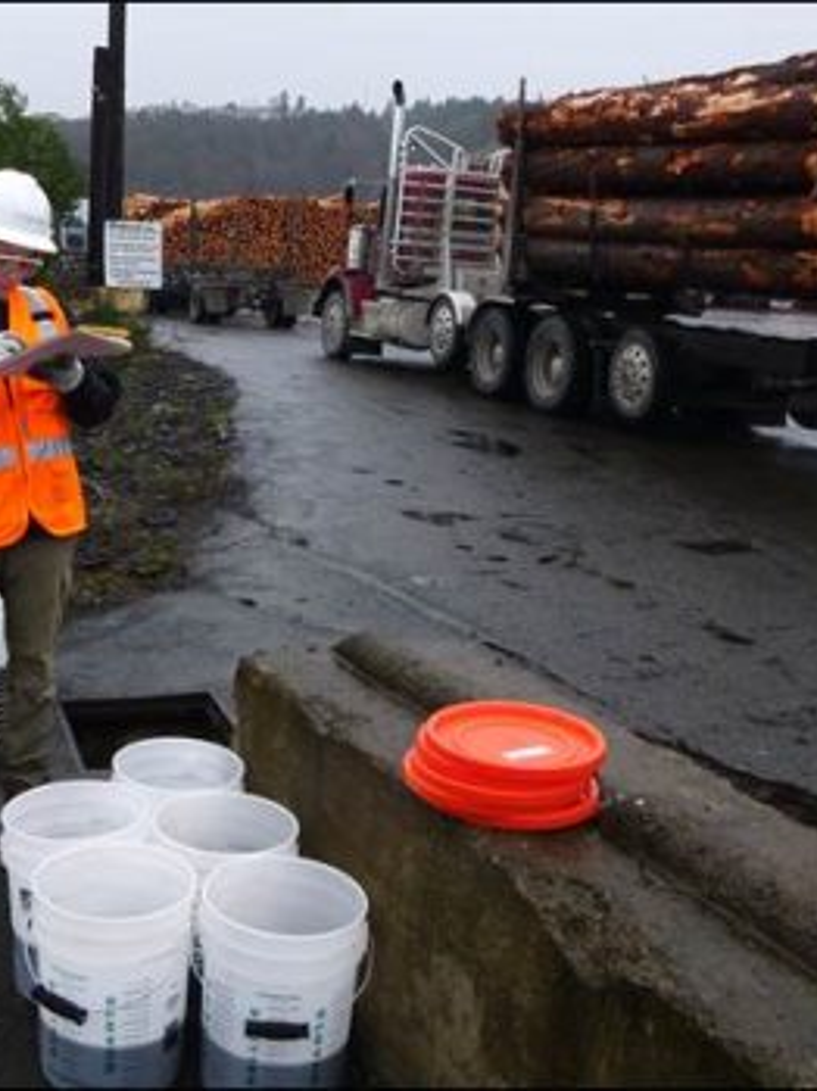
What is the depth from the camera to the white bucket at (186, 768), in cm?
389.8
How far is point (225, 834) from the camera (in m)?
3.539
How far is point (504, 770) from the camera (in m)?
3.004
